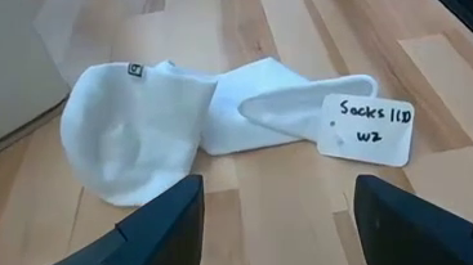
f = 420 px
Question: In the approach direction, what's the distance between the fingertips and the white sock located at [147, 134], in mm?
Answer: Roughly 112 millimetres.

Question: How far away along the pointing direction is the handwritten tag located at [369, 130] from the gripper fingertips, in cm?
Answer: 11.2 centimetres along the approach axis.

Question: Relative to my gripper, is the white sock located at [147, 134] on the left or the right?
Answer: left

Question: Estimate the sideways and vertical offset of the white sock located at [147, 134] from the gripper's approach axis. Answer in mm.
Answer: It's 61 millimetres to the left and 26 millimetres down in the gripper's frame.

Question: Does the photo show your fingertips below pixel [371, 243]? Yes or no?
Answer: No.

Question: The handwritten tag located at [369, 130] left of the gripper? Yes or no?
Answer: no

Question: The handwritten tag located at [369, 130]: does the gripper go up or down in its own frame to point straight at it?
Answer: Shift down.

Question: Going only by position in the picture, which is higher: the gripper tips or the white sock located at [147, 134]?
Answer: In the picture, the white sock located at [147, 134] appears higher than the gripper tips.

